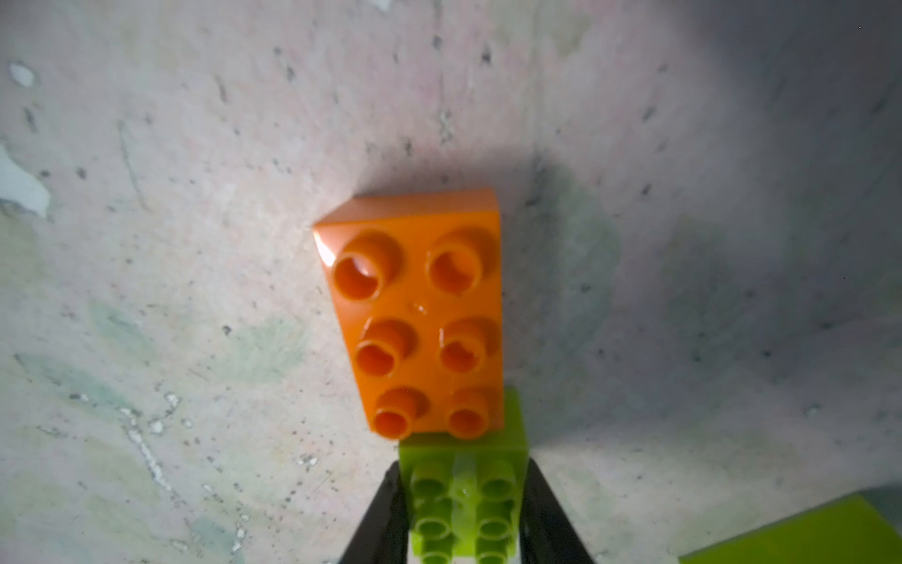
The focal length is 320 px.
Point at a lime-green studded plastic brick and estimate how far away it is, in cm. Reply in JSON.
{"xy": [462, 478], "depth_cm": 7.8}
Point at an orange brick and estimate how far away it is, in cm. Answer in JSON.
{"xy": [430, 343], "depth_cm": 6.3}
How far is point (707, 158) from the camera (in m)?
0.064
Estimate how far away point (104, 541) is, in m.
0.144
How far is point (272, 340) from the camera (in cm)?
9.0
